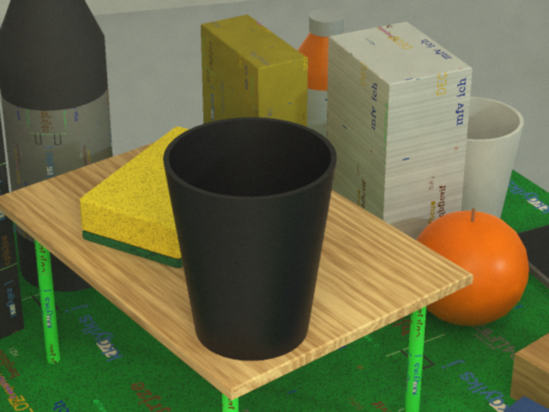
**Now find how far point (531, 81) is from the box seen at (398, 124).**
~2541 mm

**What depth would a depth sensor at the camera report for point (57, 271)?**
~1021 mm

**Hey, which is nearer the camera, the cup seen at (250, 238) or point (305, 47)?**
the cup seen at (250, 238)

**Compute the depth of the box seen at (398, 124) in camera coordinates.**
~968 mm

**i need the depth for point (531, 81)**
~3435 mm

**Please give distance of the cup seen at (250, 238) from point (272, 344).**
~76 mm

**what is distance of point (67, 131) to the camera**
~965 mm

